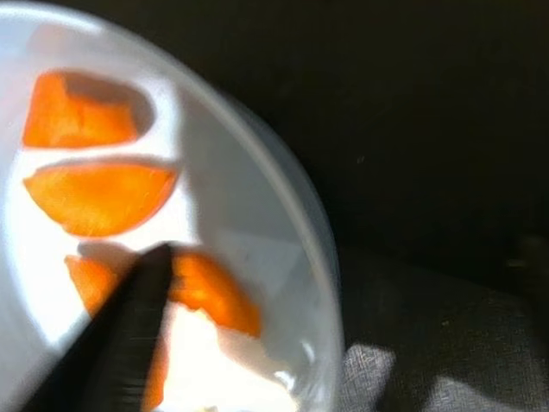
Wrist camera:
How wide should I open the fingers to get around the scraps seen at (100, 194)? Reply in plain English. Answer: The real-world width of the scraps seen at (100, 194) is close to 0.7in.
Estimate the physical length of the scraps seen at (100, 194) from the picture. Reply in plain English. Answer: The span of the scraps seen at (100, 194) along its longest direction is 1.3in.
